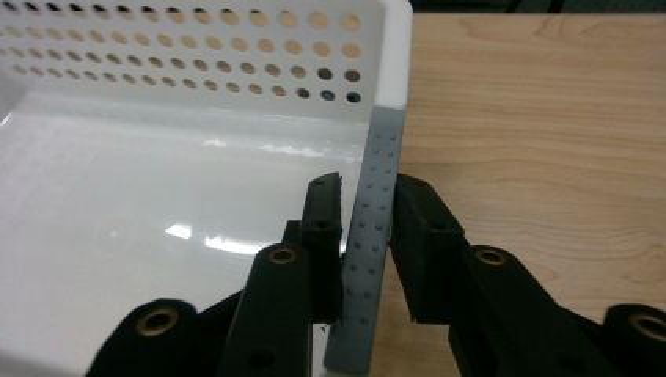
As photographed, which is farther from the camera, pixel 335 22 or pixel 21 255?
pixel 21 255

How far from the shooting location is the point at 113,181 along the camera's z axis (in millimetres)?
207

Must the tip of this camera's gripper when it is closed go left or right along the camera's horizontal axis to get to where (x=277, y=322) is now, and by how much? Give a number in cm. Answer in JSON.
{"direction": "left", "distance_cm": 1.8}

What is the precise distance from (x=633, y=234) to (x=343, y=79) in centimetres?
16.0

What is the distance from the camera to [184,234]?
0.184m

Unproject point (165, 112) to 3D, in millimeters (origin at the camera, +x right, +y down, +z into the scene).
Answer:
(-110, -50, 224)

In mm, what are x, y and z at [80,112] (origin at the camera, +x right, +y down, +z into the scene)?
(-174, -53, 235)

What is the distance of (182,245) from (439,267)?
14.9cm

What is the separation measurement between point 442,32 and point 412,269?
0.219m

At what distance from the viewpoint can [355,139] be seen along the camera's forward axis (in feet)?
0.652

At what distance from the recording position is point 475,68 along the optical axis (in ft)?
0.738

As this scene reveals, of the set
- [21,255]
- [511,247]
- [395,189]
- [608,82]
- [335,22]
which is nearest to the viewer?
[395,189]

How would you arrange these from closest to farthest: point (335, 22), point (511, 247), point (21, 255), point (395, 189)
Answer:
point (395, 189) < point (335, 22) < point (511, 247) < point (21, 255)

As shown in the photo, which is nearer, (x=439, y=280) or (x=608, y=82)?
(x=439, y=280)

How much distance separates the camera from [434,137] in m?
0.202

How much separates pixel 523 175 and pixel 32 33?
0.947ft

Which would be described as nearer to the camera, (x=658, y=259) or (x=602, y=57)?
(x=658, y=259)

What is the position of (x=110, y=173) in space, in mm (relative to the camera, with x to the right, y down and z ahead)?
(-137, -9, 210)

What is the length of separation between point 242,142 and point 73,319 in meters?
0.125

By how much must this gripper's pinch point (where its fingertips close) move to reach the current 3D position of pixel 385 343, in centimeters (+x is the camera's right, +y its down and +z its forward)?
(1.5, 6.3, 4.0)

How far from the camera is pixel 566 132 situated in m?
0.195

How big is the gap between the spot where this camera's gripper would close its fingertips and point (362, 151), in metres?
0.087

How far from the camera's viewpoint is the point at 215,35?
16.8cm

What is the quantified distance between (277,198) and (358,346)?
12.6cm

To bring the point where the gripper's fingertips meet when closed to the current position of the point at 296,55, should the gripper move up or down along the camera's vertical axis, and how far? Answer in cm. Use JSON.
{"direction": "up", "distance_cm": 7.2}

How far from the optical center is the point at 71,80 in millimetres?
222

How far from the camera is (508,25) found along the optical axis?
0.241 metres
